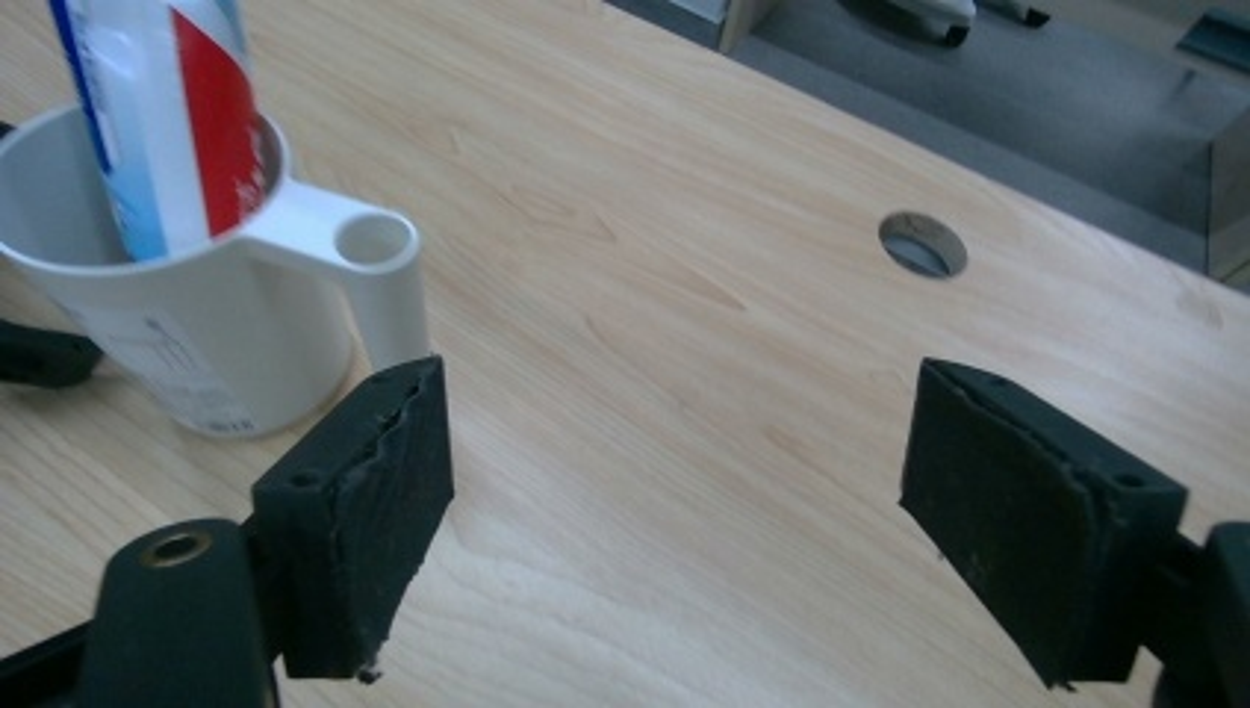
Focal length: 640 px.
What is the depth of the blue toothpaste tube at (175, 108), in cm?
16.6
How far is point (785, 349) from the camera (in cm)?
29.3
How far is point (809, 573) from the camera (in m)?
0.235
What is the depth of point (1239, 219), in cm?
131.2
